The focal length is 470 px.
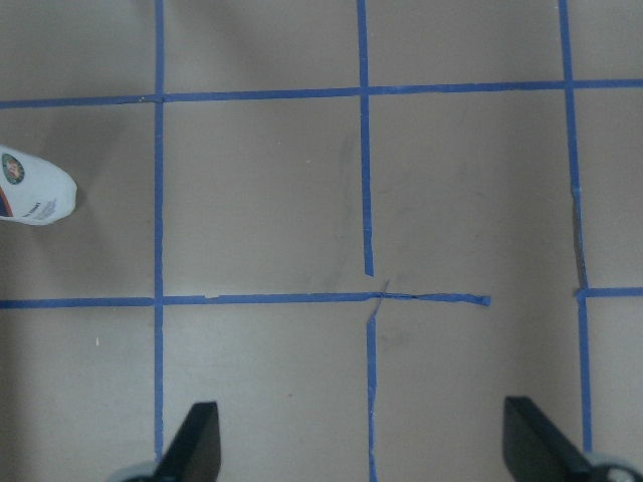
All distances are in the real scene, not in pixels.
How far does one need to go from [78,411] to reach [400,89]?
524 millimetres

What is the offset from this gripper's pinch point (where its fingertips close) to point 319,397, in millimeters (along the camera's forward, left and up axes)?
(365, 15, -116)

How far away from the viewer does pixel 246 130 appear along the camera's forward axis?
546 millimetres

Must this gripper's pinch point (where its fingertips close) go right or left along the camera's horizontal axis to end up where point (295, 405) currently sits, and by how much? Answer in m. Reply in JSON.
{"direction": "left", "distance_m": 0.043}

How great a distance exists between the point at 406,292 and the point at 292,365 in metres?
0.15

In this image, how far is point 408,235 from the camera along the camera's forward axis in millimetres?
532

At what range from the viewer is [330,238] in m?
0.54

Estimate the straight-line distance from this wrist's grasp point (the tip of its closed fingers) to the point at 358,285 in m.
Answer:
0.37

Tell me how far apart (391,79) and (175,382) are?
42.8cm

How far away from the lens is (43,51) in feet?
1.84

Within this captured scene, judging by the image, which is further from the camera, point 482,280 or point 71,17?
point 71,17

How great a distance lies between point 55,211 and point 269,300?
9.93 inches

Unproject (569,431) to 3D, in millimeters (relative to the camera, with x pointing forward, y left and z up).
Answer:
(514, -272, -208)

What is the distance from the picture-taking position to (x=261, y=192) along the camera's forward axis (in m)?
0.54

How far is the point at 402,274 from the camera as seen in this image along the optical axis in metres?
0.53

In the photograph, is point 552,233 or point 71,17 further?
point 71,17

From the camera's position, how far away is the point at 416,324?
0.53 m

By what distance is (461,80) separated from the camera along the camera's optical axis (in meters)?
0.54

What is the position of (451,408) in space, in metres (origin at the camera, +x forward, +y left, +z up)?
(0.520, -0.143, -0.184)

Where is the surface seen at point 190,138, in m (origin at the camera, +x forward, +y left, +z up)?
(0.548, 0.155, 0.123)

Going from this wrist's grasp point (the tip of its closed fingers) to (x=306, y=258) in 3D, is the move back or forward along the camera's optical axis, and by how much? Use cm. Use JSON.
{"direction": "forward", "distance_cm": 37.5}

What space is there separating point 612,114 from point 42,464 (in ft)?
2.51

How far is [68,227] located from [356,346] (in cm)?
36.3

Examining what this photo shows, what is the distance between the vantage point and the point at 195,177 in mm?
545
